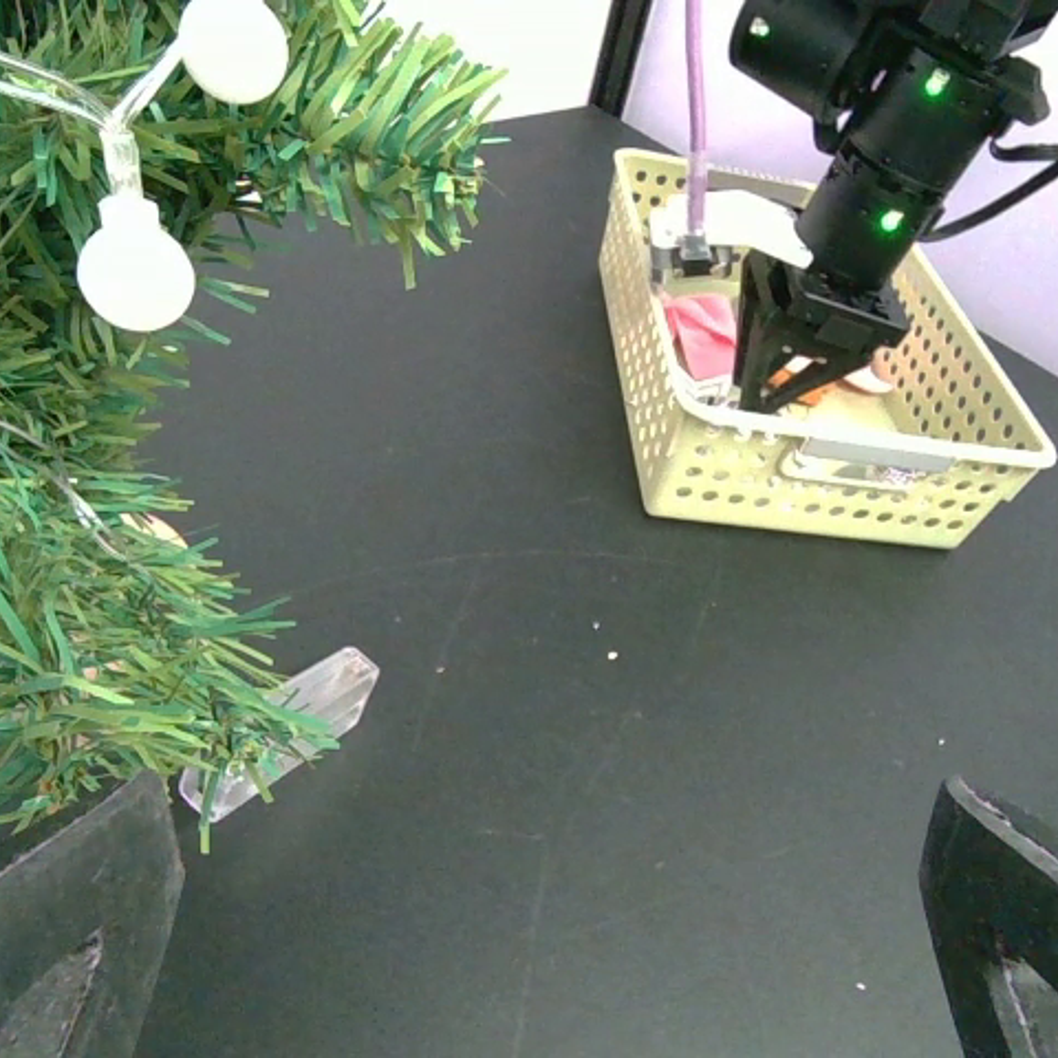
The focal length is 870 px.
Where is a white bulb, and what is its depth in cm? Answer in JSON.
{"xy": [135, 270], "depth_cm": 12.4}
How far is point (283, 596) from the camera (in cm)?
37.9
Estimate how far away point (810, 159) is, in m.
0.808
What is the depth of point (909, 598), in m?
0.465
